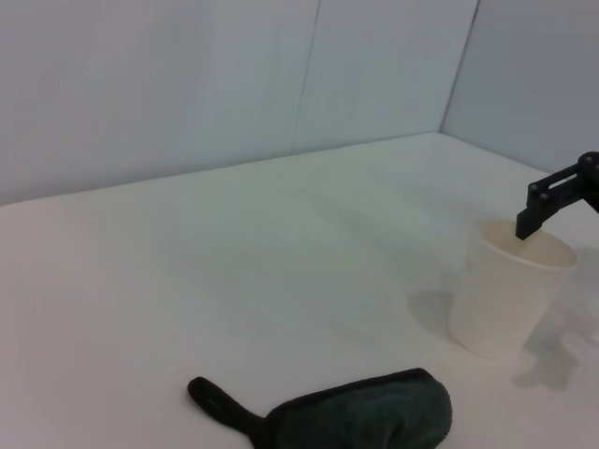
is the spot at [296, 254] behind the paper cup at pixel [506, 297] depth-wise
=> Yes
Find the depth of the spot at [275, 430]. Reply in plain English.
=> Estimated at 0.29 m.
From where this photo was taken, how far away is the spot at [460, 223]? Reply in plain English.
=> I'd say 0.61 m.
Depth reading at the spot at [487, 428]? Reply in plain English.
=> I'd say 0.33 m.
How far is the paper cup at pixel [506, 297] from the spot at [460, 223]? Reply in plain English.
=> I get 0.25 m.
Please report the distance between the lens and the spot at [80, 431]. Reply in plain English.
=> I'd estimate 0.27 m.
